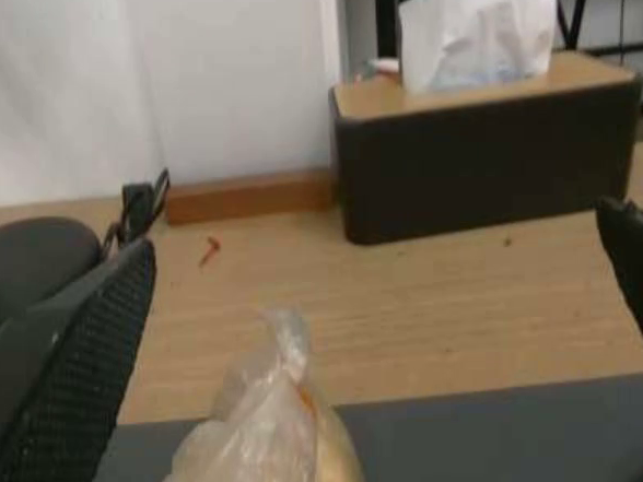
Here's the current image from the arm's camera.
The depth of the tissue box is 407 mm.
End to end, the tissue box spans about 238 mm.
